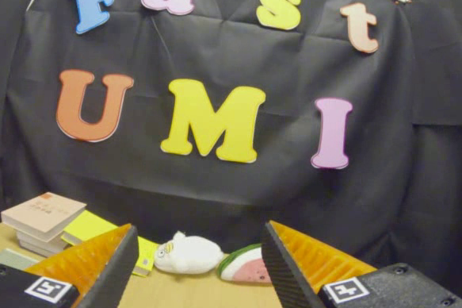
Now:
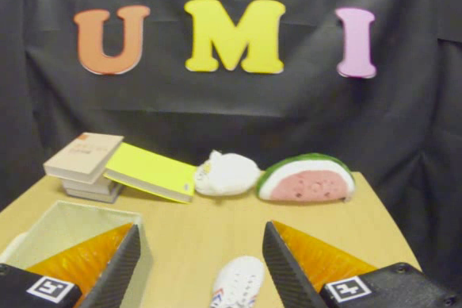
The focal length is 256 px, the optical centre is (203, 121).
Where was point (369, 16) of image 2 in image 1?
[348, 106]
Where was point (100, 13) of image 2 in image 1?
[85, 75]
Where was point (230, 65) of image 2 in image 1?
[204, 151]
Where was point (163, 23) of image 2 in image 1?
[145, 98]
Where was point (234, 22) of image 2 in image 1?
[215, 107]
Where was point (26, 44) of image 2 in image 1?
[9, 87]
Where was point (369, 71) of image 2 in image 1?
[342, 162]
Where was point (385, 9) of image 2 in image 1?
[364, 97]
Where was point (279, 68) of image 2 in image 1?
[252, 158]
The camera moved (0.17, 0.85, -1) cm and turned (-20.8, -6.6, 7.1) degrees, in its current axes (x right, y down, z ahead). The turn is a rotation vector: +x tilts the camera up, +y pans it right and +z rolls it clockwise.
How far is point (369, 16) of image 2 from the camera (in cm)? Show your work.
Same point in image 1: (348, 106)
Lens distortion: too large to triangulate
Estimated depth ≈ 69.2 cm
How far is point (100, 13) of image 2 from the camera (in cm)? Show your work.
Same point in image 1: (85, 75)
Lens distortion: too large to triangulate
Estimated depth ≈ 89.0 cm
